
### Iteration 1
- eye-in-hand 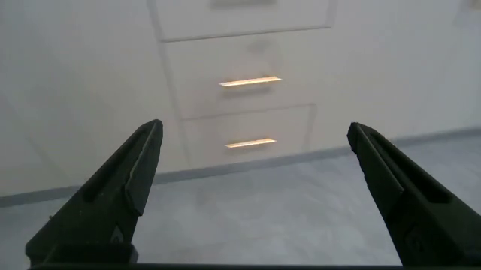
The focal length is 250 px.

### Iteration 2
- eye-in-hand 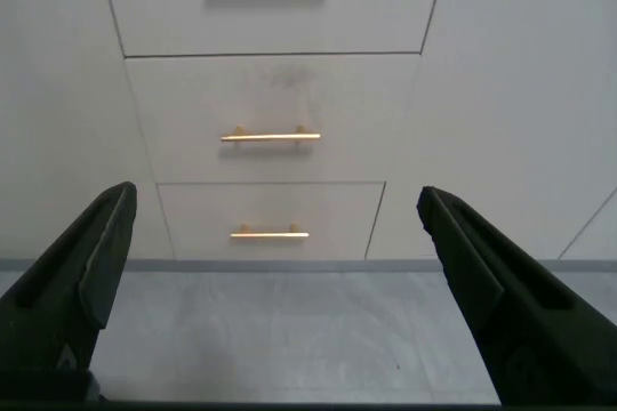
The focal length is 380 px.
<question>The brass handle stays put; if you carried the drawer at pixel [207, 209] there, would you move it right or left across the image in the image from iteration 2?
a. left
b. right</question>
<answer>b</answer>
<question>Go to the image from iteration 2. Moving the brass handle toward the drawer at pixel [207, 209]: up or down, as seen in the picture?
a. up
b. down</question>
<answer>b</answer>
